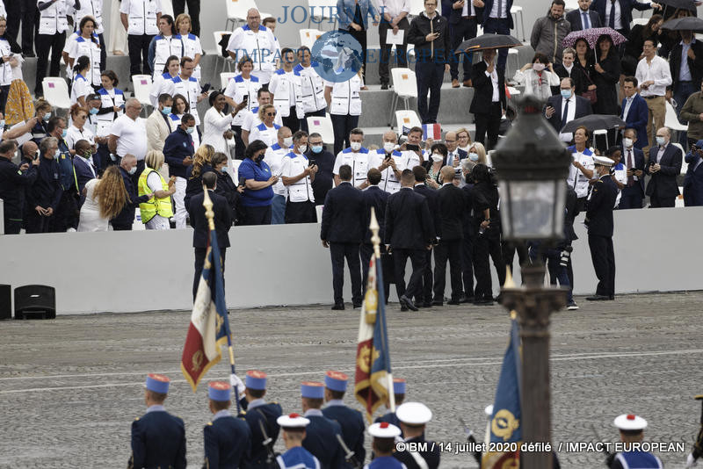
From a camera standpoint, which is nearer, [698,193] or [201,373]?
[201,373]

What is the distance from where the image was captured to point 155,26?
1064 inches

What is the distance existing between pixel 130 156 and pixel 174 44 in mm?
5288

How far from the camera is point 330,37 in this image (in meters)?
28.4

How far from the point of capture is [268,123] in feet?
74.1

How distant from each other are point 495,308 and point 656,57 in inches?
370

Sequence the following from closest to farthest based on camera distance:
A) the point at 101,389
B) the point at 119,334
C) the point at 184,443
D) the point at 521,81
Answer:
the point at 184,443 → the point at 101,389 → the point at 119,334 → the point at 521,81

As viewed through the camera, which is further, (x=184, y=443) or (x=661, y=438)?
(x=661, y=438)

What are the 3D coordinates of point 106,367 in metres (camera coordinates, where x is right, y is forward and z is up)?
(-2.99, 15.35, -1.63)

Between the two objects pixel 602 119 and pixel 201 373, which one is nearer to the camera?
pixel 201 373

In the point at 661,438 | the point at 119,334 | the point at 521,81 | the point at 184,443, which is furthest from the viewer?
the point at 521,81

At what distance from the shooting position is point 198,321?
389 inches

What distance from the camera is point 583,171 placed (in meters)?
21.2

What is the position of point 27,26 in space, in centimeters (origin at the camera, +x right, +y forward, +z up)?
(-713, 2766, 458)

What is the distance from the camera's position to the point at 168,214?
21.1 meters

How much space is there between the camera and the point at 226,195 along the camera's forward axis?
20203mm

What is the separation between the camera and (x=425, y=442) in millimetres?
8859

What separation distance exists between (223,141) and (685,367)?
34.6ft

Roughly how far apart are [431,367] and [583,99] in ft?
37.8

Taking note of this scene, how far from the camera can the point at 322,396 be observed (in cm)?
890

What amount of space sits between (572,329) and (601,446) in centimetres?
901

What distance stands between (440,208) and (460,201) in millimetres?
347

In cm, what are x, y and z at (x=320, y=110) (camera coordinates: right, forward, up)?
(-65, 2623, 260)
